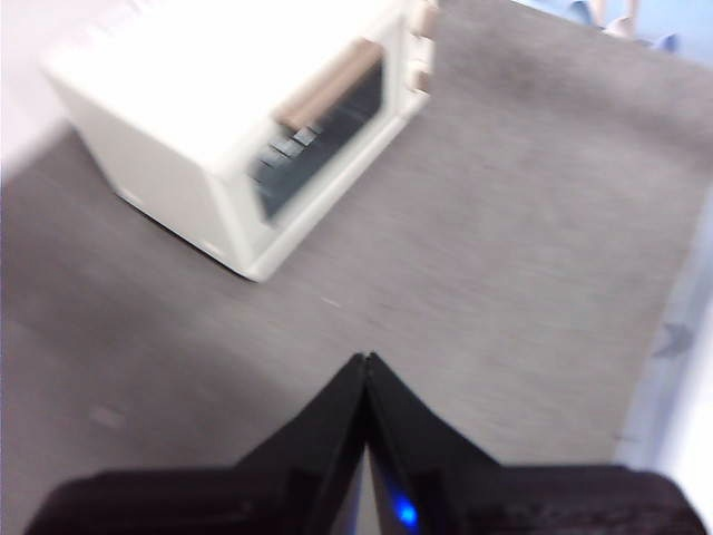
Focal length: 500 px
Q: How far apart sideways are the gripper tips and the oven seen at (240,123), and in what direction?
Options: right 102 millimeters | left 102 millimeters
A: left 102 millimeters
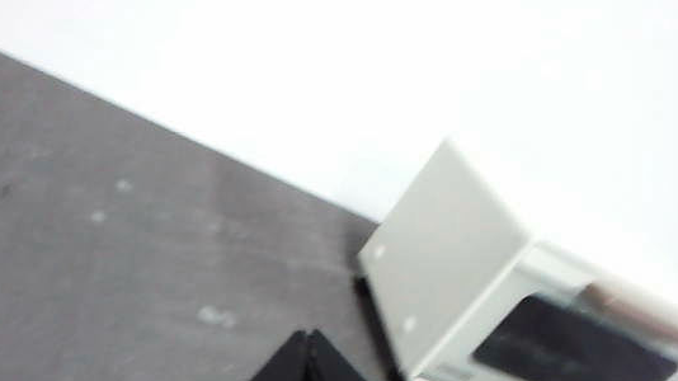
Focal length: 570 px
Q: How far apart sideways are the gripper tips and the oven seen at (525,334), and in what direction?
Options: right 193 millimeters | left 193 millimeters
A: right 193 millimeters
